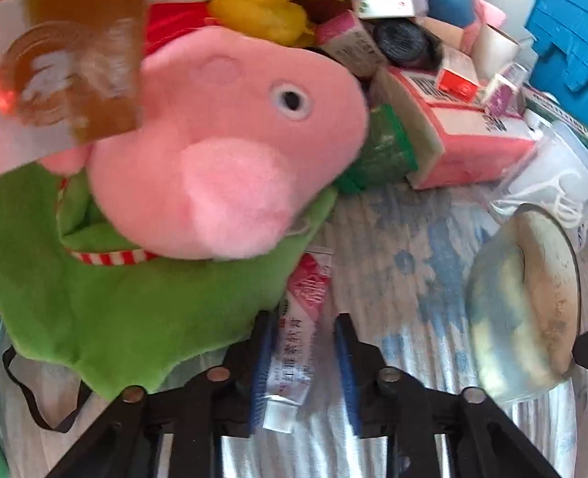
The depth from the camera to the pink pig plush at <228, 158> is 6.8cm.
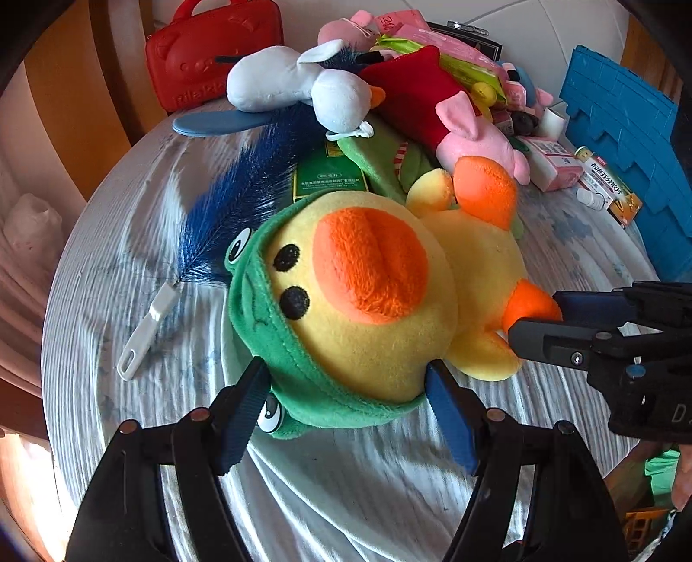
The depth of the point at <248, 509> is 11.3cm.
